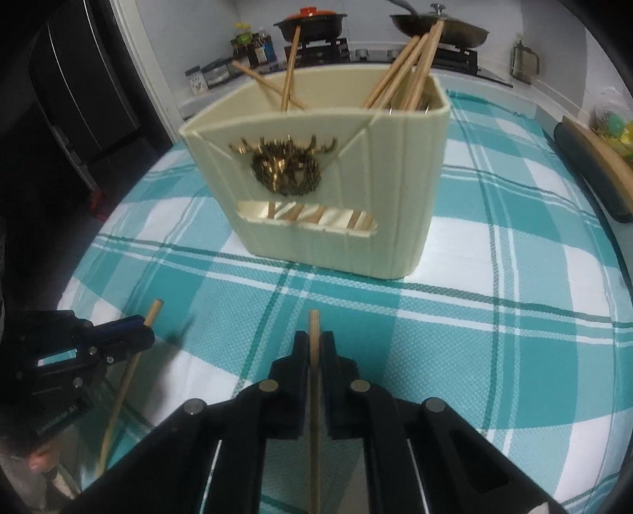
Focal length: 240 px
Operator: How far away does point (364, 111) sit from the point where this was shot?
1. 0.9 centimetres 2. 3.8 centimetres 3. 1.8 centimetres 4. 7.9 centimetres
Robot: 4
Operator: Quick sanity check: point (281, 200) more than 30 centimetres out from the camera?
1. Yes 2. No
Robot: 2
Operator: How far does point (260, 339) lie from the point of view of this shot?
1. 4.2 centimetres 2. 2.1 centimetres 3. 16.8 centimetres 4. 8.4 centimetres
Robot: 3
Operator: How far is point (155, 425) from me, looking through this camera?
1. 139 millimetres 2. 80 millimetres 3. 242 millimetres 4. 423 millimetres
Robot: 1
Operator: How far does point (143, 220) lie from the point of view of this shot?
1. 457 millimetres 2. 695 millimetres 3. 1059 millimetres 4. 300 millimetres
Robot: 4
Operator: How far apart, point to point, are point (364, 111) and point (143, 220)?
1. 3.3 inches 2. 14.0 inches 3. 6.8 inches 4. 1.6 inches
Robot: 2
